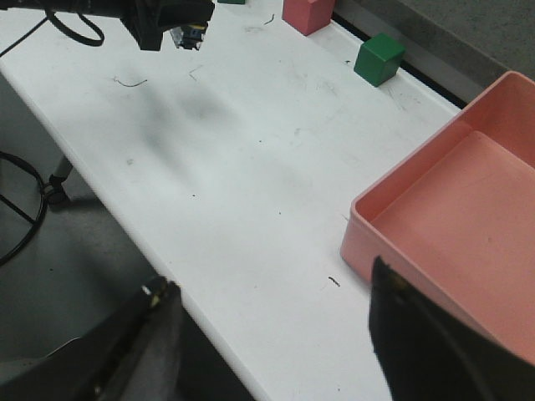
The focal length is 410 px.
The pink bin seen at (448, 217) - right of the hand or not? (Y/N)
=> Y
How far does the arm still need to advance before the fingertips are even with the pink bin seen at (448, 217)?
=> That'd be 35.8 cm.
